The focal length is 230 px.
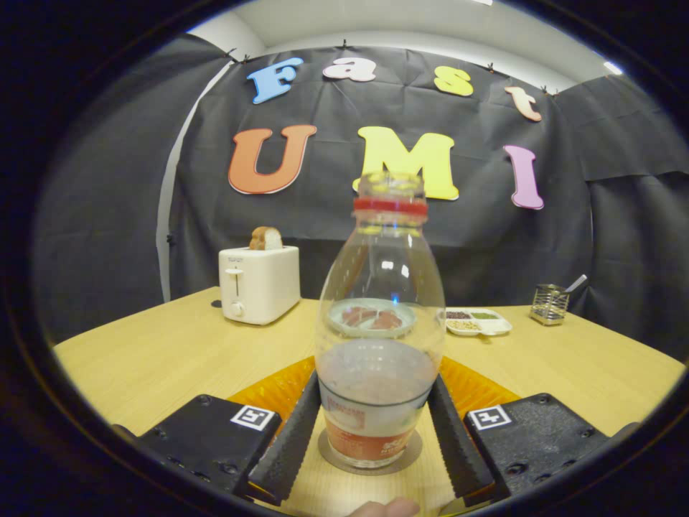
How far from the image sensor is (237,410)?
0.067 metres

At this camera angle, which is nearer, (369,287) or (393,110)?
(369,287)

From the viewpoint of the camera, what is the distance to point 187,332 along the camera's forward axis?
34.6 centimetres

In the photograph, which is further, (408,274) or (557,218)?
(557,218)

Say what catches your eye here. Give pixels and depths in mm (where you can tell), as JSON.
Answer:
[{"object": "white toaster", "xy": [260, 283], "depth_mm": 416}, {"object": "light wooden table", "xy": [145, 359]}, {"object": "round grey coaster", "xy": [410, 459]}, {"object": "clear plastic bottle", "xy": [378, 323]}, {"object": "bread slice", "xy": [265, 238], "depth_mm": 504}, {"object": "pale round plate", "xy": [339, 319], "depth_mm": 91}]

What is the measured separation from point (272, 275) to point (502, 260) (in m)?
0.719

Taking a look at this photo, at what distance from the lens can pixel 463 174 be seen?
692mm

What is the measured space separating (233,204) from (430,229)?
26.11 inches

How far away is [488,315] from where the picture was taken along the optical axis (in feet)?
1.559

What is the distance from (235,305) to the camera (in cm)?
40.7

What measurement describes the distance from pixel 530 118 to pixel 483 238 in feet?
2.674

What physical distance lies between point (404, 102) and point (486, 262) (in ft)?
2.526

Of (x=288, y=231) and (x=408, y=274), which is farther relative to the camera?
(x=288, y=231)

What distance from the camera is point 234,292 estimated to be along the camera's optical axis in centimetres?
41.0

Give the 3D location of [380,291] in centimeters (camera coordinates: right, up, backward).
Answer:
(1.3, -1.4, -8.7)

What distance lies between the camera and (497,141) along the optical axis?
67.6 centimetres

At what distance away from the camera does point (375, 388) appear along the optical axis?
83mm

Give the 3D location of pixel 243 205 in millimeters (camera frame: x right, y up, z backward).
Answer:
(-345, 204, -729)
